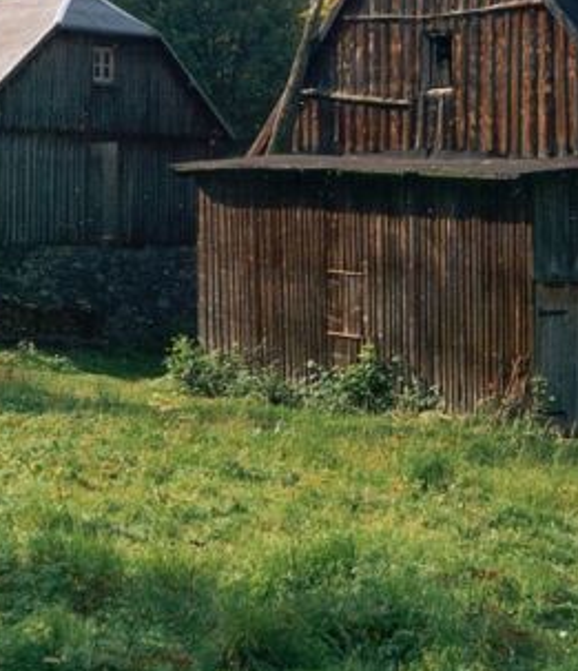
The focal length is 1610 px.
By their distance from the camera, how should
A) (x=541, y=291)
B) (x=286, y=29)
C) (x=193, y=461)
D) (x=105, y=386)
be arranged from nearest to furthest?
(x=193, y=461) < (x=541, y=291) < (x=105, y=386) < (x=286, y=29)

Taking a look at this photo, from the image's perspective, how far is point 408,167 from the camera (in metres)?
20.6

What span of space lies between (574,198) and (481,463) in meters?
5.02

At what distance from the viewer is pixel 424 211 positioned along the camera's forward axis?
20814 mm

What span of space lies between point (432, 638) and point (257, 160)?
14931mm

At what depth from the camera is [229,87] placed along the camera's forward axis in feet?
132

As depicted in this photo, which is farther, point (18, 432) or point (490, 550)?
point (18, 432)

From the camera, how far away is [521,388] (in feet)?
64.6

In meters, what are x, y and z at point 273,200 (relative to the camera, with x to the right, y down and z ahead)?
(-0.22, -1.95, 23.23)

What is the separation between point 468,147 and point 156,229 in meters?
10.3

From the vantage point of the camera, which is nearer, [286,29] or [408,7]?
[408,7]

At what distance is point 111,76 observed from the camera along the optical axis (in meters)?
30.9

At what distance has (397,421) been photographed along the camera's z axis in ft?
63.6

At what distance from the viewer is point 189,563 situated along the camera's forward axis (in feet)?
35.4

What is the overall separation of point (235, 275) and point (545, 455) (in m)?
7.77

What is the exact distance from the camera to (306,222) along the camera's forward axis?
74.3ft

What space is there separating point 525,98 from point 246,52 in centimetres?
1929

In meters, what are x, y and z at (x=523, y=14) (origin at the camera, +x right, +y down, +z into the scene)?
(3.19, -4.35, 21.76)

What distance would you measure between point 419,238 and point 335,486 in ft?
23.7

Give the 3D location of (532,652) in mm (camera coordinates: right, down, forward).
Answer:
(1415, 1837, 9646)

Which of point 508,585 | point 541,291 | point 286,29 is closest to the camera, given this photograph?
point 508,585

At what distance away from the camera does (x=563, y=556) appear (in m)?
12.0

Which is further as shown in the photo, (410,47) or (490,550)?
(410,47)
